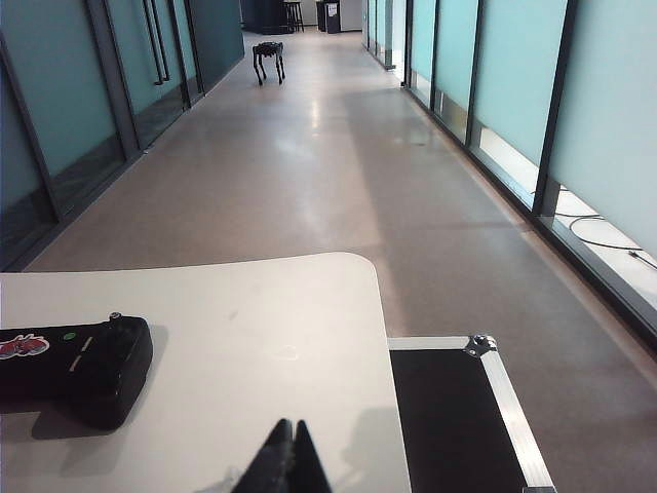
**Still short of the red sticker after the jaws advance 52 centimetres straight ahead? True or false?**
false

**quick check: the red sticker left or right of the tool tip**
left

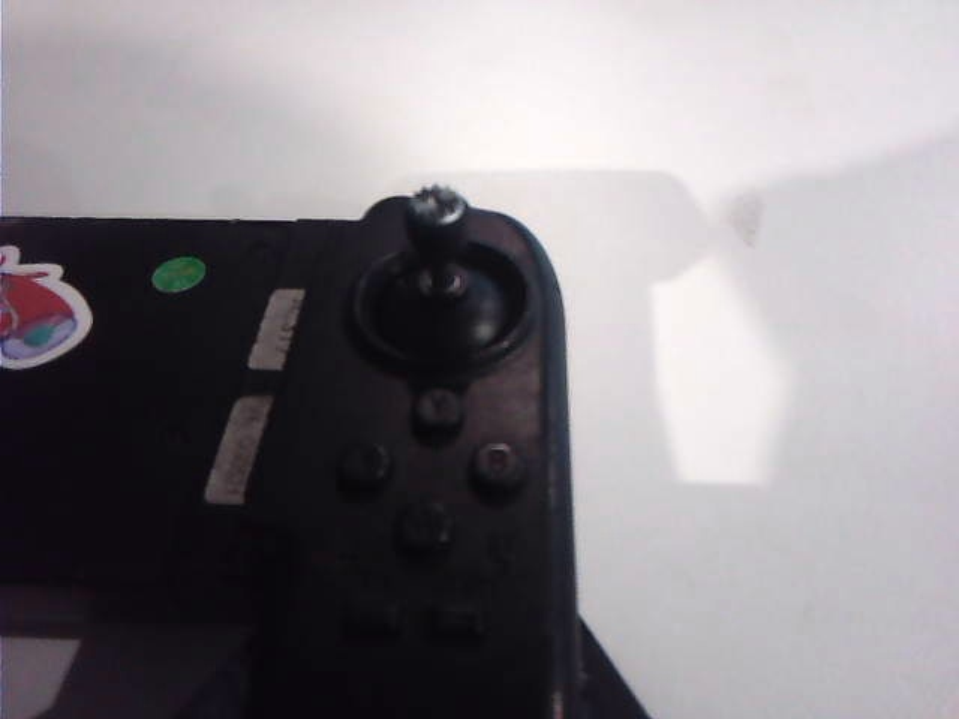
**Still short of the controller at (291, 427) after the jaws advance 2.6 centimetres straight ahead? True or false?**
false

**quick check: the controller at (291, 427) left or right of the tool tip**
left

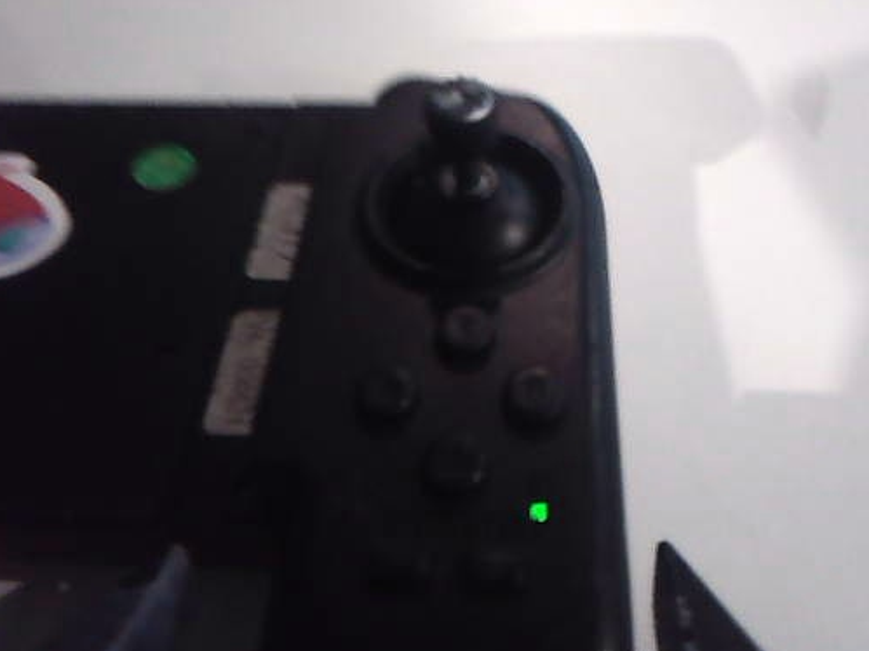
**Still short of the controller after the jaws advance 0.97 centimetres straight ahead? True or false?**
true

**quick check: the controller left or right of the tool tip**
left

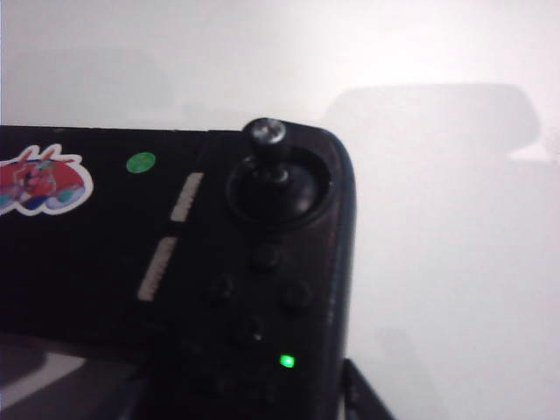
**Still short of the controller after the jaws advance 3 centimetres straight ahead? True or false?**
false

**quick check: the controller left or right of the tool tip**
left

